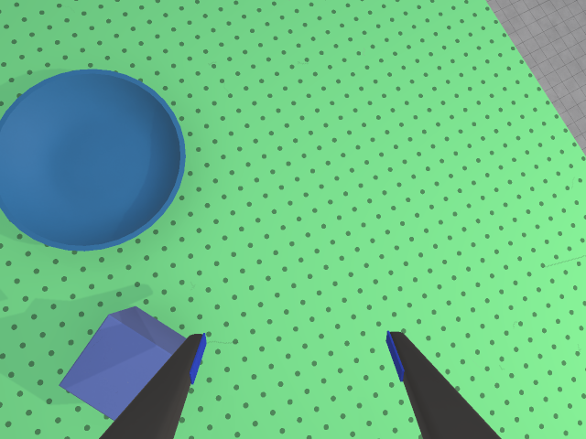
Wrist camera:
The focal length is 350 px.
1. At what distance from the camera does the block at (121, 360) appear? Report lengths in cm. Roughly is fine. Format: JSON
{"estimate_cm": 17}
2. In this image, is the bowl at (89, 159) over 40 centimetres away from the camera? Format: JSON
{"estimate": false}
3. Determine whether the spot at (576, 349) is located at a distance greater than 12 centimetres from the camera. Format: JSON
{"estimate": true}
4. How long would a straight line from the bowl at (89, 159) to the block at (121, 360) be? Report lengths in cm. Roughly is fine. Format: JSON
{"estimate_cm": 12}
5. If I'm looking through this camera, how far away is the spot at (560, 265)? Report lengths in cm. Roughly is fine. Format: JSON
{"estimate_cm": 24}
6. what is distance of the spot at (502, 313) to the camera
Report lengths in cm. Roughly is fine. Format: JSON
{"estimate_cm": 23}
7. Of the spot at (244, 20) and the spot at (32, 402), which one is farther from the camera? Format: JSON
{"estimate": "spot at (244, 20)"}
